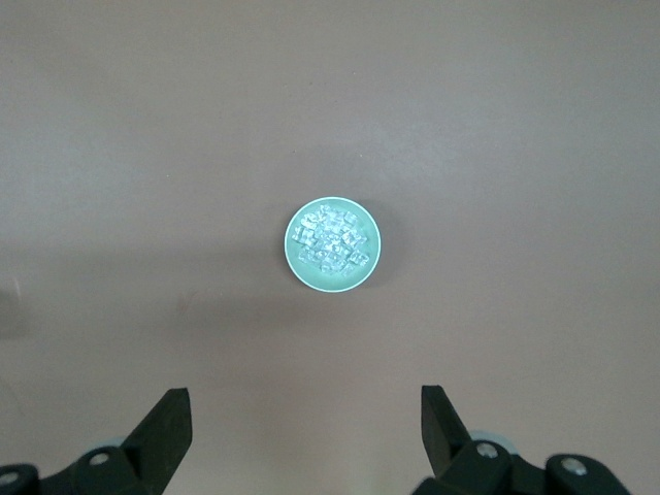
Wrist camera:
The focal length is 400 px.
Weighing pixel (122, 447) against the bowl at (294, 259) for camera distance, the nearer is pixel (122, 447).
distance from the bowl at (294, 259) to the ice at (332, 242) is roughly 60mm
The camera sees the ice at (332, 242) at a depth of 585mm.
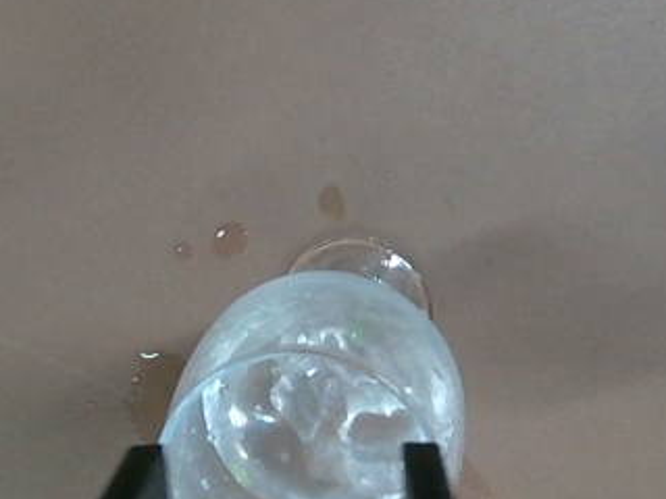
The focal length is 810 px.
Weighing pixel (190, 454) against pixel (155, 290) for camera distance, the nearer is pixel (190, 454).
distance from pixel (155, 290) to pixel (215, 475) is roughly 186mm
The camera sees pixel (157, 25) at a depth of 364mm.
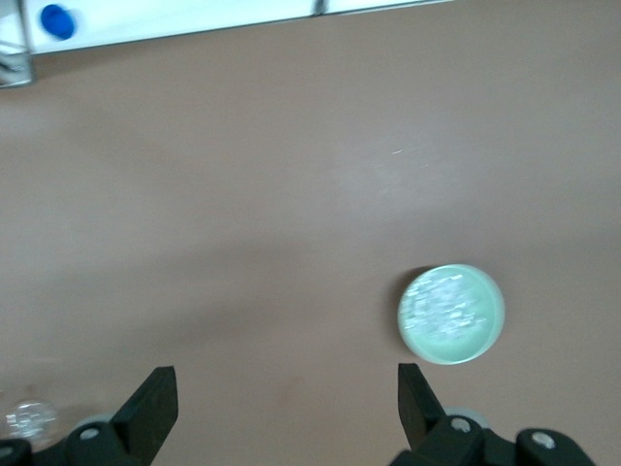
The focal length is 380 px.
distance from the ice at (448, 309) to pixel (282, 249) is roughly 250mm
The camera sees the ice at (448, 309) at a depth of 528mm.
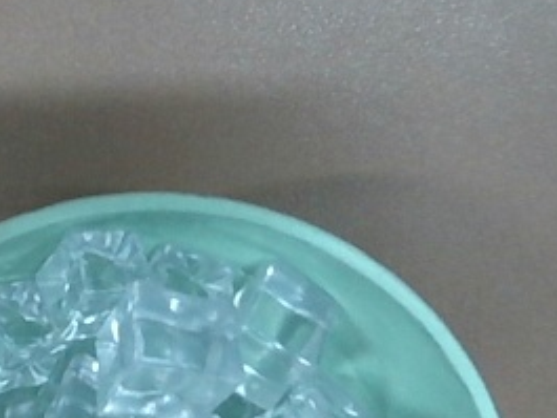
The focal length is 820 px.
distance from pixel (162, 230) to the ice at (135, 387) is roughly 34mm
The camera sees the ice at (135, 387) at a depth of 169mm.
